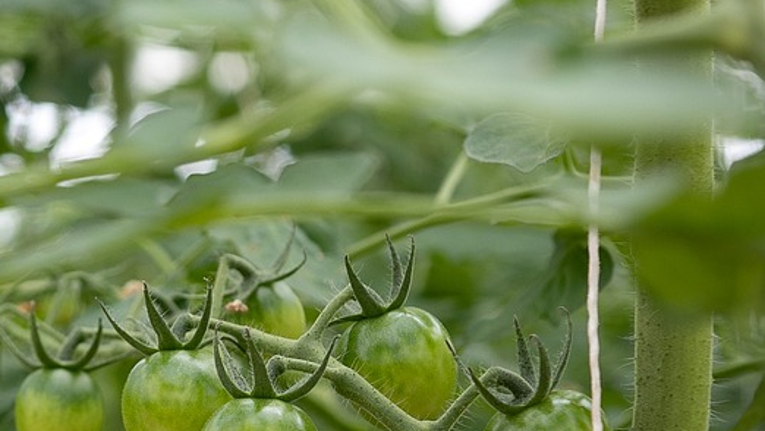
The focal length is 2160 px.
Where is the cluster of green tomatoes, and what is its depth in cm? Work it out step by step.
Location: (268, 424)
Opposite edges: (27, 384), (605, 424)
Size in the image = sqrt((605 - 27)^2 + (424 - 384)^2) = 579 px
Physical size ≈ 13.4 cm
Depth = focal length * physical size / size in the image = 2160 * 13.4 / 579 = 50.0 cm
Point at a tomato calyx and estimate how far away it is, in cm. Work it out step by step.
Location: (261, 370)
Opposite edges: (214, 355), (312, 387)
Size in the image = sqrt((312 - 214)^2 + (387 - 355)^2) = 103 px
Physical size ≈ 2.4 cm
Depth = focal length * physical size / size in the image = 2160 * 2.4 / 103 = 50.3 cm
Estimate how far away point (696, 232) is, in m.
0.338
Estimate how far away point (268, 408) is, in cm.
47.9
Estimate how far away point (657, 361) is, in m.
0.492
